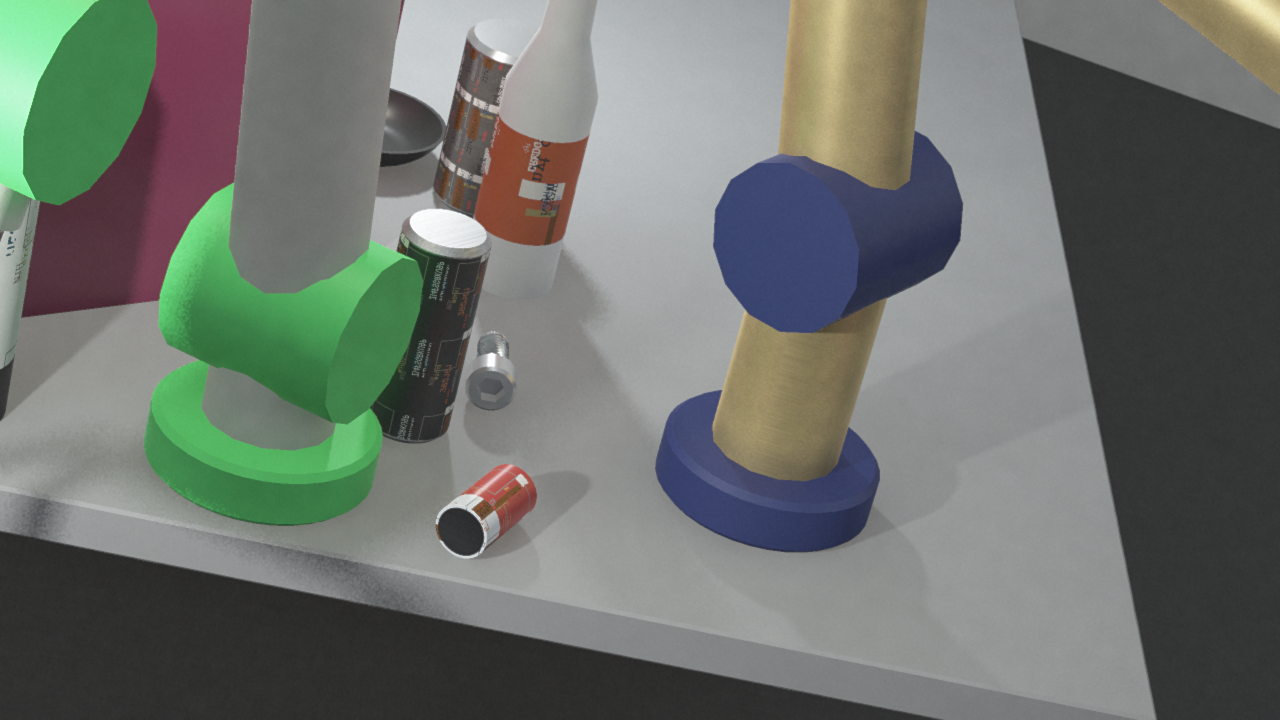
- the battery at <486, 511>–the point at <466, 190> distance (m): 0.4
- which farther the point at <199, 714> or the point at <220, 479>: point at <199, 714>
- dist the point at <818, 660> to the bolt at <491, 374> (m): 0.3
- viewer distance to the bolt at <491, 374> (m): 2.1
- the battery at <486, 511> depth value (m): 1.9
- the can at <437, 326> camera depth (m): 2.0
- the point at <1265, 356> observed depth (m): 4.4
